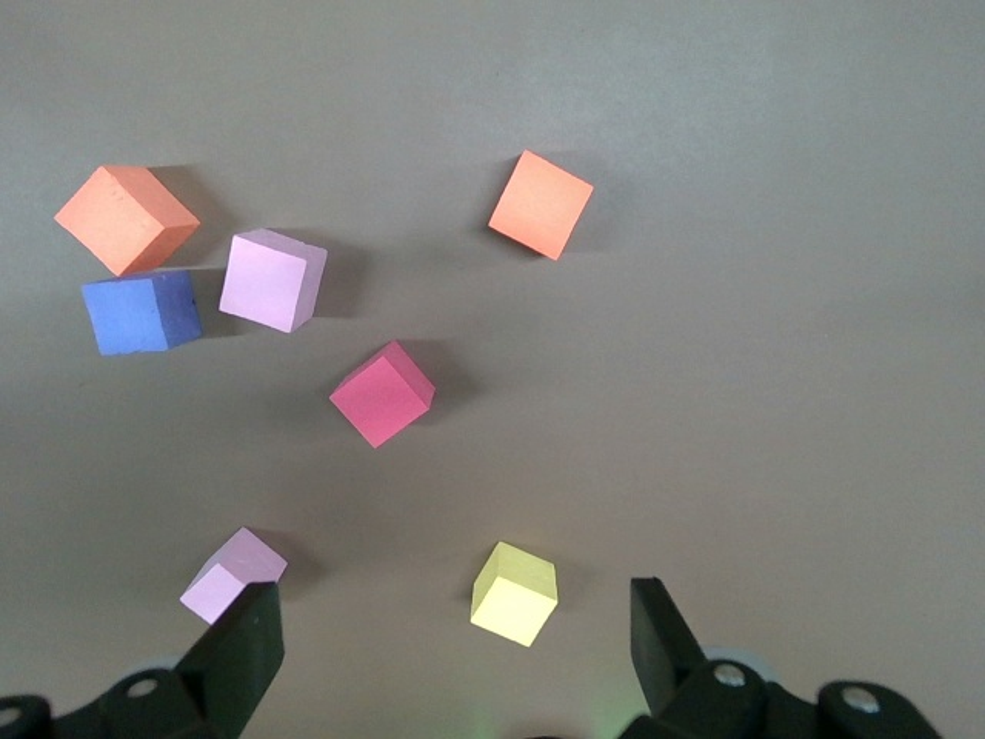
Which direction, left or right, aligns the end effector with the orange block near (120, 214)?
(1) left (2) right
(1) left

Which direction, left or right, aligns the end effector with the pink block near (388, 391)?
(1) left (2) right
(1) left

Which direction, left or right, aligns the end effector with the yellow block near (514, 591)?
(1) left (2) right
(2) right

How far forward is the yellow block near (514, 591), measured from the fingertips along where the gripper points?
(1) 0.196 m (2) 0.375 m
(2) 0.375 m

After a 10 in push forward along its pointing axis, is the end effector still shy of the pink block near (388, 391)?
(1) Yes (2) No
(1) Yes

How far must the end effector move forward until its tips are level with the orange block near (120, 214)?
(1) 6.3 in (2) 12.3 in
(2) 12.3 in

